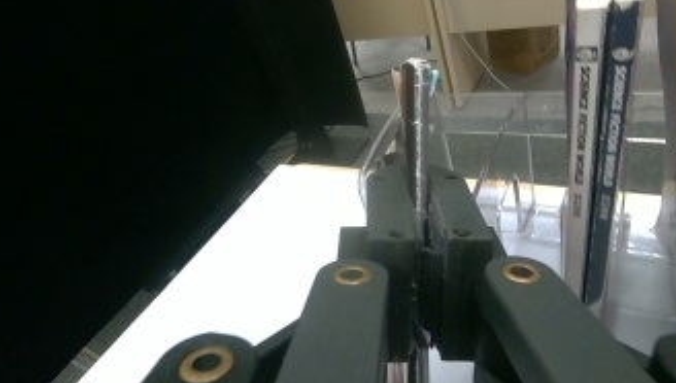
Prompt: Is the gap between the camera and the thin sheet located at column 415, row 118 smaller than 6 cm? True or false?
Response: false

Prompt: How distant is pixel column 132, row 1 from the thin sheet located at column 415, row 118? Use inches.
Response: Roughly 53.5 in in a straight line.

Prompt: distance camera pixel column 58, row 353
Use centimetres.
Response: Around 121.8 cm.

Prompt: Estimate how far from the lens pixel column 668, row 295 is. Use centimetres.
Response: Around 31.4 cm.

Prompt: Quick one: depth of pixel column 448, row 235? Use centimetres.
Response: It's about 7.7 cm away.

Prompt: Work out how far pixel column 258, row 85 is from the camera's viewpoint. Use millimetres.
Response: 1630 mm.

